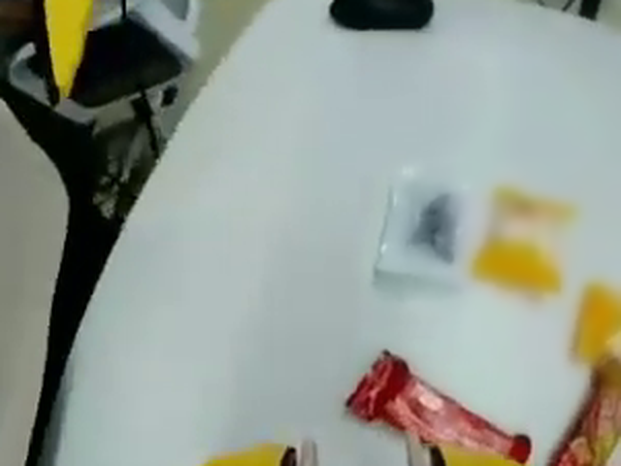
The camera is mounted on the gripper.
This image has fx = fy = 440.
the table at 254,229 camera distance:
27.8 cm
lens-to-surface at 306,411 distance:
21.5 cm
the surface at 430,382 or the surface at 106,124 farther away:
the surface at 106,124
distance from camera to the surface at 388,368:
21.3 cm
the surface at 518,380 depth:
20.7 cm
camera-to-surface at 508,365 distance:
21.2 cm
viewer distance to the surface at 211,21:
183.7 cm
